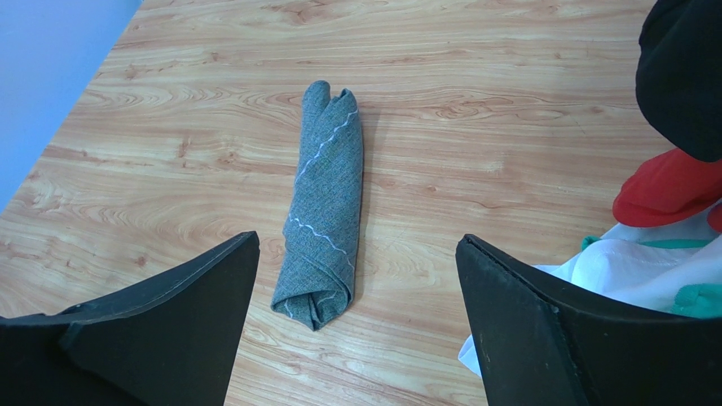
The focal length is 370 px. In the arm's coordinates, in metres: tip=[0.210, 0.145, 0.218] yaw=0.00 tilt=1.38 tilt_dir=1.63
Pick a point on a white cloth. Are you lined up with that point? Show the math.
White cloth: at (635, 272)
Spot straight below the gripper: (425, 324)
Error right in the picture ~ 0.154 m
Error up in the picture ~ 0.018 m
Picture right, in the arm's axes = (cos(yaw), sin(yaw)) = (cos(0.00), sin(0.00)) = (1.000, 0.000)
Picture up, in the arm's axes = (-sin(yaw), cos(yaw)) = (0.000, 1.000)
Move = error right * picture right + error up * picture up = 0.154 * (1.000, 0.000) + 0.018 * (0.000, 1.000) = (0.154, 0.018) m
Target = tip + move = (0.210, 0.145) + (0.154, 0.018) = (0.364, 0.163) m
Length of the move = sqrt(0.154**2 + 0.018**2) = 0.155 m
Lined up (within 0.02 m)? 0.155 >= 0.02, so no
